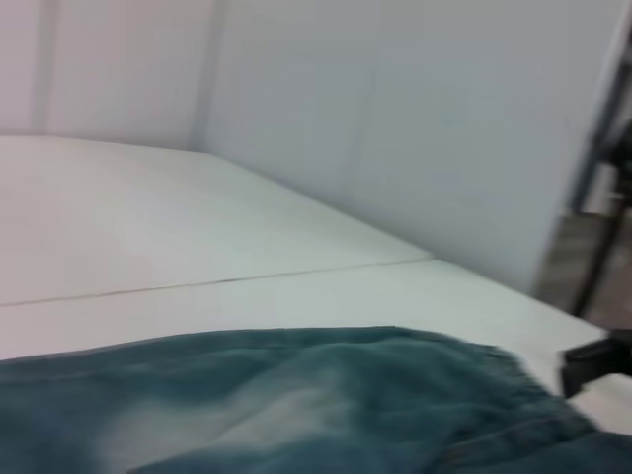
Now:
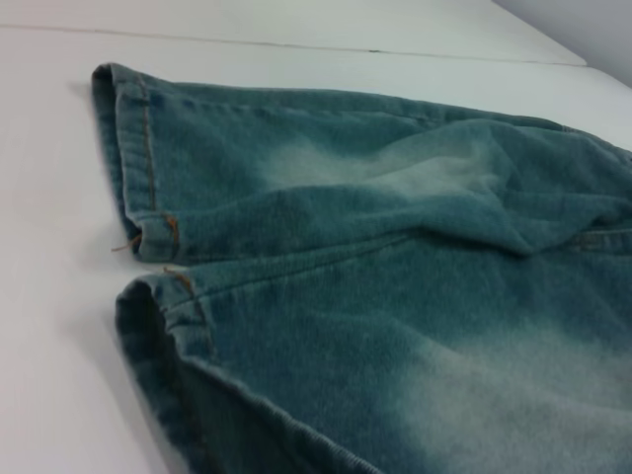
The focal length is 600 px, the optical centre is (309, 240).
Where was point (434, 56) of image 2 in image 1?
[287, 276]
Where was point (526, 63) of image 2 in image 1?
[375, 268]
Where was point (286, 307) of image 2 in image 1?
out of view
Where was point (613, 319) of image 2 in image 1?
out of view
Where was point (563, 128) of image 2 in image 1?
[413, 335]
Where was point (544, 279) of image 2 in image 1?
out of view
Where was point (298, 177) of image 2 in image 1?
[141, 448]
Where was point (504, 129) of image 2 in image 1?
[354, 351]
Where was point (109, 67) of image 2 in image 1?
out of view
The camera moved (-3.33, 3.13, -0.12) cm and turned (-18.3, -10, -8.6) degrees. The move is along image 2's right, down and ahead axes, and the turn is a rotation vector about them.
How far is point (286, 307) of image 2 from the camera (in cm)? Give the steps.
In image 1: out of view, so can't triangulate
Depth ≈ 27.4 cm
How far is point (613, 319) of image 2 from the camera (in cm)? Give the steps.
In image 1: out of view, so can't triangulate
Depth ≈ 36.4 cm
